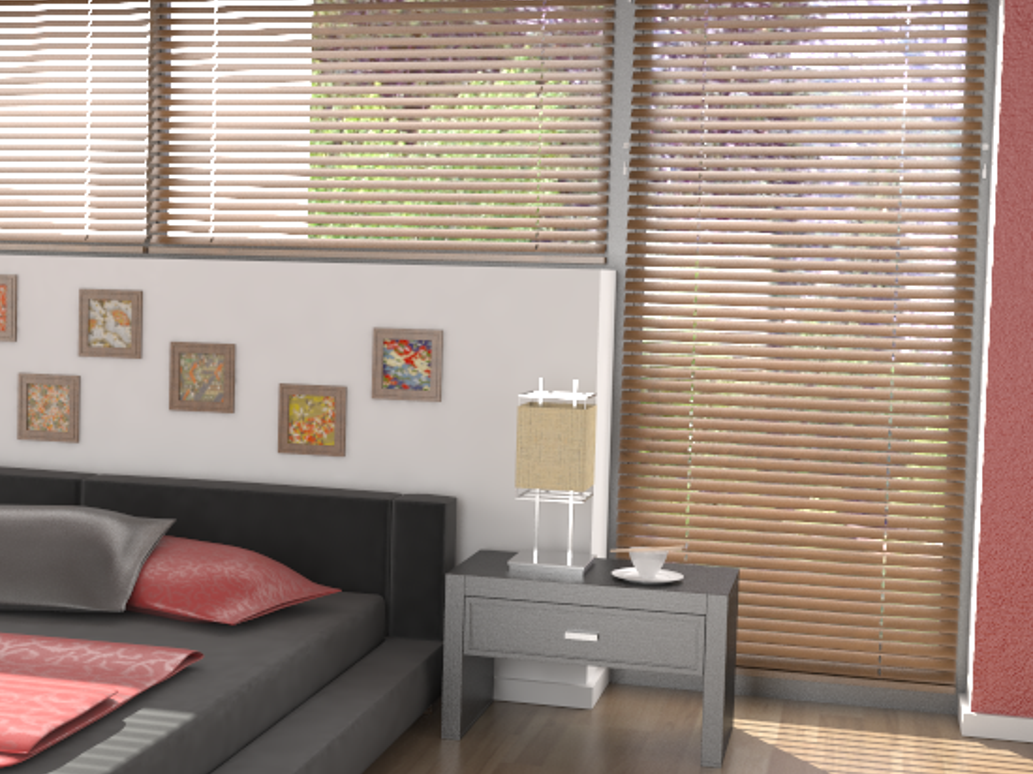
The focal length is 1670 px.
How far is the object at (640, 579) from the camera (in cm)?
420.0
